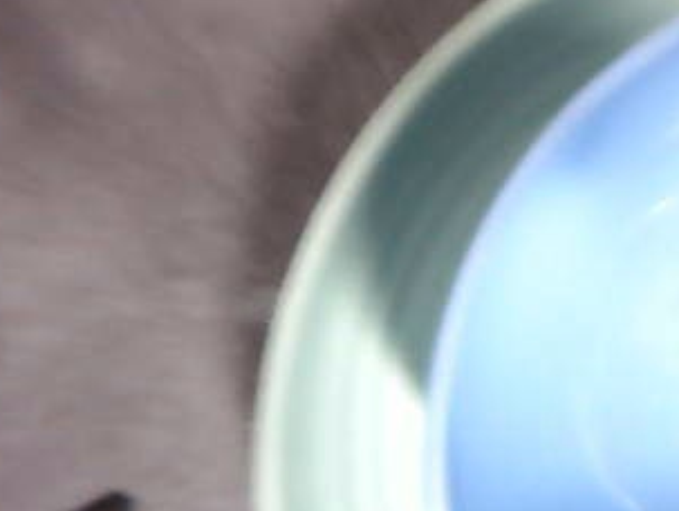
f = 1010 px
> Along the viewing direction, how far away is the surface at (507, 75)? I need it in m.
Its depth is about 0.177 m.
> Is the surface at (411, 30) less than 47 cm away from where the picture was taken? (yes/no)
Yes.
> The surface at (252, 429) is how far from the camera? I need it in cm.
Depth: 20.1 cm.
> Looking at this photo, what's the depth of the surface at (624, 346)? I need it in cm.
Somewhere near 19.5 cm.
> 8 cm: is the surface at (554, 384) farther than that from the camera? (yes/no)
Yes.
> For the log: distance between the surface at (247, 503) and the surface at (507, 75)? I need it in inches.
Straight line: 3.8 in.
